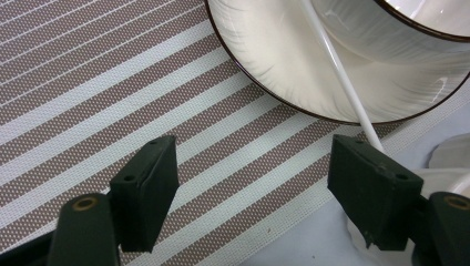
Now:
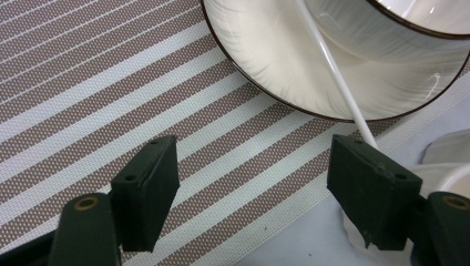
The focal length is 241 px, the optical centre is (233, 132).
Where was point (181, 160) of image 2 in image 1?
[184, 161]
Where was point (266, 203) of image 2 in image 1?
[270, 205]
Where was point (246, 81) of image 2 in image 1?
[250, 82]
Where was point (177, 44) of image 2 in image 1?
[181, 44]
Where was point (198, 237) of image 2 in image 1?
[202, 239]
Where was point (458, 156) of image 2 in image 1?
[466, 160]
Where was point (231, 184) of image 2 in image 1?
[234, 186]
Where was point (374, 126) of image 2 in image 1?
[379, 128]
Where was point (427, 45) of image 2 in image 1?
[437, 48]
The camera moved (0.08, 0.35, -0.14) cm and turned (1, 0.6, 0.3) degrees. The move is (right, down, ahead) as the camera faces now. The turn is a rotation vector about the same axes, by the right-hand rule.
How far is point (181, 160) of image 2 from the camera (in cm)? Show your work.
Match in image 1: (184, 161)
Lens distortion: small
With the camera's turn undone = (184, 161) rotated by (-1, -0.6, -0.3) degrees = (181, 166)
Disparity in y = 166 - 160 = 6 px, too small to triangulate
Depth by eye ≈ 15.4 cm
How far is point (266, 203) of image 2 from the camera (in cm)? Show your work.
Match in image 1: (270, 205)
Lens distortion: small
With the camera's turn undone = (270, 205) rotated by (-1, -0.6, -0.3) degrees = (268, 209)
Disparity in y = 209 - 203 = 6 px, too small to triangulate
Depth by eye ≈ 15.4 cm
